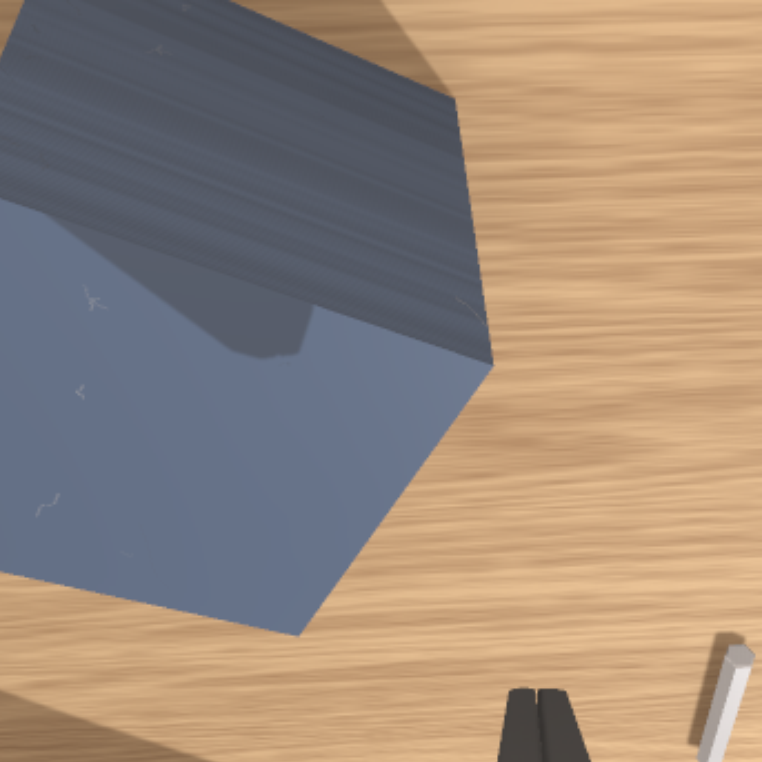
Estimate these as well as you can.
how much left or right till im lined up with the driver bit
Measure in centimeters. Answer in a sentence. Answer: The side-to-side move that centers the gripper on the driver bit is 5.8 cm to the right.
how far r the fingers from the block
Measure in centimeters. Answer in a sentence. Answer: Distance from the claw tips to the block is estimated at 5.8 cm.
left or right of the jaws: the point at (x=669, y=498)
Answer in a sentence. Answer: To center on the point at (x=669, y=498), the arm must translate right.
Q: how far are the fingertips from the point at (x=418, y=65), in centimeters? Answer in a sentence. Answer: The gap from the gripper tips to the point at (x=418, y=65) is around 9.0 cm.
